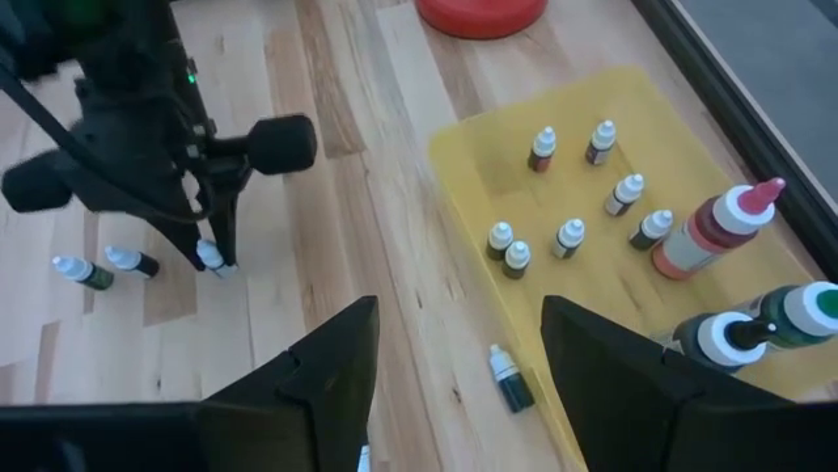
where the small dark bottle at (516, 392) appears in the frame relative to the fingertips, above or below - Below.
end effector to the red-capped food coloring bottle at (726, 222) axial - 14.6 cm.
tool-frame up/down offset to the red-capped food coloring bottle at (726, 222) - Down: 2.4 cm.
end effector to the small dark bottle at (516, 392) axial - 14.2 cm.
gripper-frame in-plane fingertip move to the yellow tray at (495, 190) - Right: 5.5 cm; down: 3.6 cm.
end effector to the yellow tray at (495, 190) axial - 27.1 cm.
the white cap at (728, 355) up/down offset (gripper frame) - Down: 7.7 cm.
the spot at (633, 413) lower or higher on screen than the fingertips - Lower.
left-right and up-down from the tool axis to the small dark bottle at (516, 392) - Right: 5.6 cm; down: 14.7 cm.
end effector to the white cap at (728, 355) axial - 8.7 cm.
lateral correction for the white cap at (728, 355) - Right.
